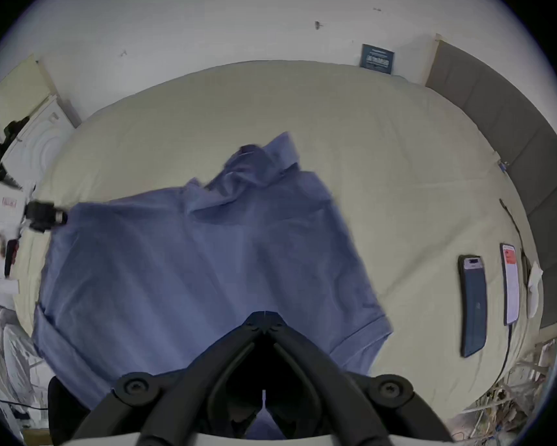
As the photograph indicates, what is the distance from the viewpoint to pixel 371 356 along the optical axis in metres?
0.141

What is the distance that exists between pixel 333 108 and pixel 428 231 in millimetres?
298

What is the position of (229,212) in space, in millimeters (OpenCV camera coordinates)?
(-60, -13, 219)

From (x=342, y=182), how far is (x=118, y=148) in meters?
0.498

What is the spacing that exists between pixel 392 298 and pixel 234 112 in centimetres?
41.3

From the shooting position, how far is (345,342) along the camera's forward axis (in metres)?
0.149

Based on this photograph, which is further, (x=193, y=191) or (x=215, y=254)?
(x=193, y=191)

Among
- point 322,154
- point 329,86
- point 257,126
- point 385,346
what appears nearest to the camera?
point 385,346

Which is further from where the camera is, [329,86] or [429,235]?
[329,86]

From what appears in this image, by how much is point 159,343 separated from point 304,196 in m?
0.246

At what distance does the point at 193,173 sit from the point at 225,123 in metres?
0.135

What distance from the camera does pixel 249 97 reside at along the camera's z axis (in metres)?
0.370

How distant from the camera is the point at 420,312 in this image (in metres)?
0.157

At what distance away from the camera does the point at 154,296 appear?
0.172 m

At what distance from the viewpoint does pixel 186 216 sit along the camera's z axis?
0.217m

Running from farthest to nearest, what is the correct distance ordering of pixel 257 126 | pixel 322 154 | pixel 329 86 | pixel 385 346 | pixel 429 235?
1. pixel 329 86
2. pixel 257 126
3. pixel 322 154
4. pixel 429 235
5. pixel 385 346

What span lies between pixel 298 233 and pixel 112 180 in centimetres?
36.9

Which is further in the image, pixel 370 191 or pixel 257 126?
pixel 257 126

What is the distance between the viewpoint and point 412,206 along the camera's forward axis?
8.62 inches

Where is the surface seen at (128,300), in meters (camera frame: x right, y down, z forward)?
(-0.188, 0.096, 0.165)

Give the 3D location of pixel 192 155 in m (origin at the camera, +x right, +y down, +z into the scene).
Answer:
(-0.141, -0.113, 0.272)

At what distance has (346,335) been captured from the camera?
0.503 feet

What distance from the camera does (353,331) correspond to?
154 mm
